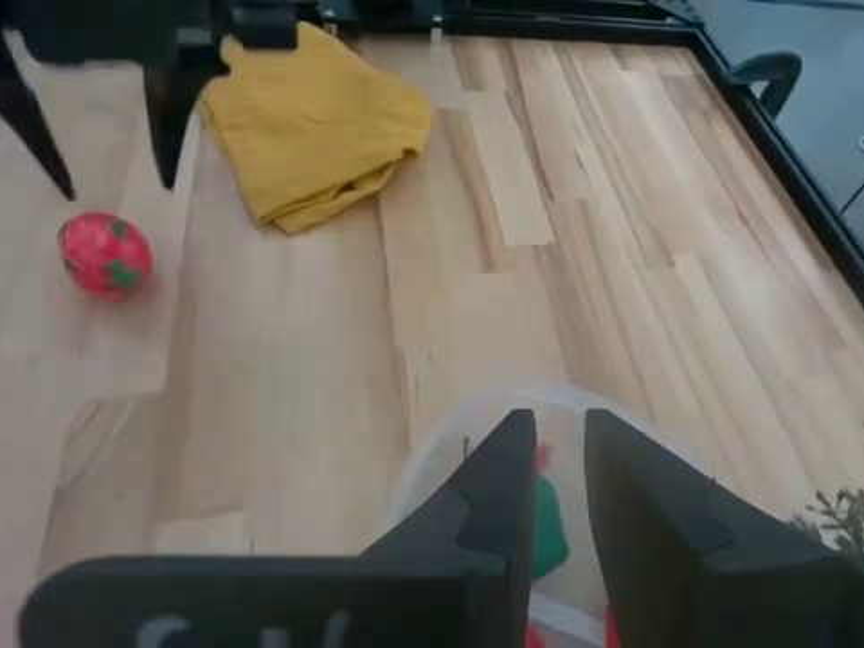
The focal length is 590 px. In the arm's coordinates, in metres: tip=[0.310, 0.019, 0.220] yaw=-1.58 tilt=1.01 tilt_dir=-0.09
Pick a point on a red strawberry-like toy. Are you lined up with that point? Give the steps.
Red strawberry-like toy: pixel (107, 254)
Where the gripper would land if it went straight down: (476, 643)
Offset right in the picture ≈ -0.231 m
Offset up in the picture ≈ 0.190 m
Picture right, in the arm's axes = (cos(yaw), sin(yaw)) = (cos(-1.58), sin(-1.58)) = (-0.009, -1.000)
Picture up, in the arm's axes = (-sin(yaw), cos(yaw)) = (1.000, -0.009)
Move = offset right * picture right + offset up * picture up = -0.231 * (-0.009, -1.000) + 0.190 * (1.000, -0.009) = (0.192, 0.229) m
Target = tip + move = (0.310, 0.019) + (0.192, 0.229) = (0.502, 0.248) m
Length of the move = sqrt(0.192^2 + 0.229^2) = 0.299 m
Lined up (within 0.02 m)? 0.299 >= 0.02, so no
